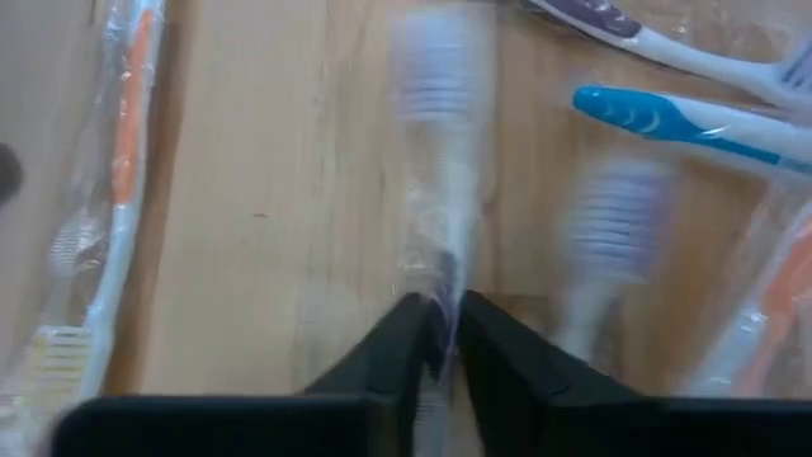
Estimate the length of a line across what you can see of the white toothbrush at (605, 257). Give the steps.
Actual span ≈ 1.9 cm
Edge pixels: (569, 247), (649, 270)
Span in the image = √((649 - 569)² + (270 - 247)²) = 83 px
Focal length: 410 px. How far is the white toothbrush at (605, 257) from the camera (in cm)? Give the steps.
Depth = focal length × actual span / span in the image = 410 × 1.9 / 83 = 9.4 cm
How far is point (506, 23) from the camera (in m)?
0.107
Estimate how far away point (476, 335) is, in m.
0.087
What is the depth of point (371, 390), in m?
0.058
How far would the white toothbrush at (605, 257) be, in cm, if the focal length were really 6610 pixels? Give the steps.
Depth = focal length × actual span / span in the image = 6610 × 1.9 / 83 = 151.3 cm
